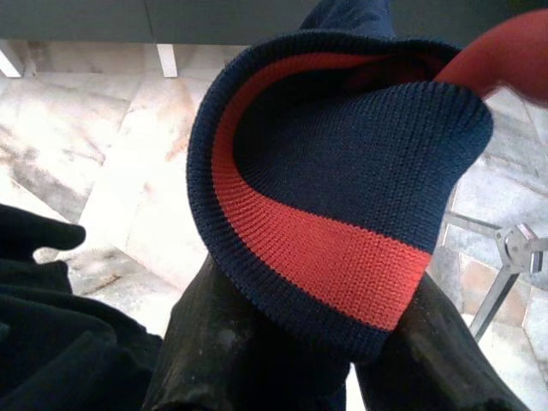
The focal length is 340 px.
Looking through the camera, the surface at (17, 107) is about 82 centimetres away.
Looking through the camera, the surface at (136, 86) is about 88 centimetres away.
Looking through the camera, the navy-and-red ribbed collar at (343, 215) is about 6 centimetres away.
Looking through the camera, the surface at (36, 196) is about 75 centimetres away.
